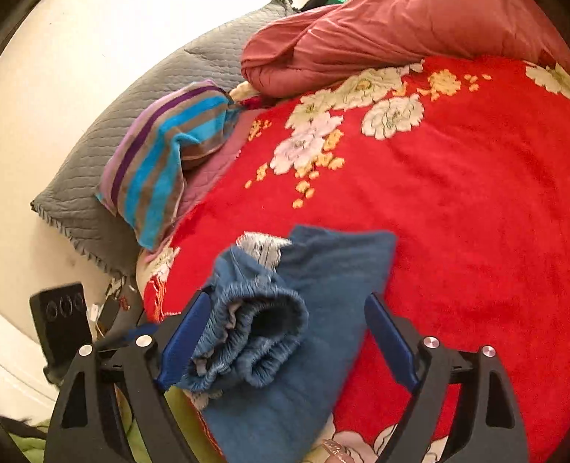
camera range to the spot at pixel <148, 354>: 6.1 cm.
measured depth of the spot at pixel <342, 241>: 18.6 cm.
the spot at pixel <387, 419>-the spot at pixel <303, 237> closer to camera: The spot at pixel <387, 419>.
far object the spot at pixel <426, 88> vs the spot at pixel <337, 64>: The spot at pixel <337, 64>.
